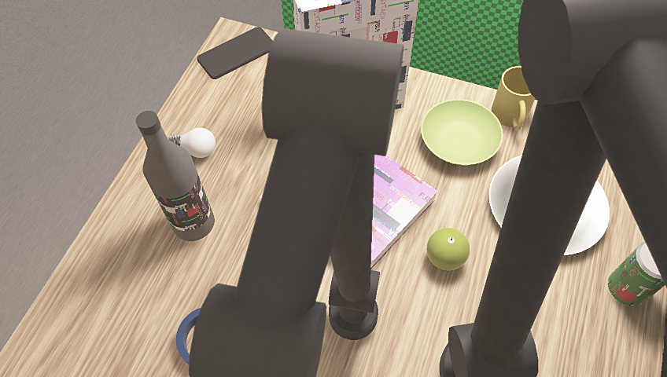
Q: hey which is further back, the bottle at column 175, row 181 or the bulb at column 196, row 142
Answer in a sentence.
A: Comparing the bulb at column 196, row 142 and the bottle at column 175, row 181, the more distant object is the bulb.
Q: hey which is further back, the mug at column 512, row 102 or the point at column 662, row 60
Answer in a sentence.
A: Comparing the point at column 662, row 60 and the mug at column 512, row 102, the more distant object is the mug at column 512, row 102.
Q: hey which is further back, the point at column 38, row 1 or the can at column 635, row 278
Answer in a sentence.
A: Comparing the can at column 635, row 278 and the point at column 38, row 1, the more distant object is the point at column 38, row 1.
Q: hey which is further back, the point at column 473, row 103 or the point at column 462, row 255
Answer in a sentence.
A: Comparing the point at column 462, row 255 and the point at column 473, row 103, the more distant object is the point at column 473, row 103.
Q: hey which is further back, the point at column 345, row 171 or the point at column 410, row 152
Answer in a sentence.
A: Comparing the point at column 410, row 152 and the point at column 345, row 171, the more distant object is the point at column 410, row 152.
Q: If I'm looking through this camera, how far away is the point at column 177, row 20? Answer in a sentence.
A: The point at column 177, row 20 has a depth from the camera of 2402 millimetres.
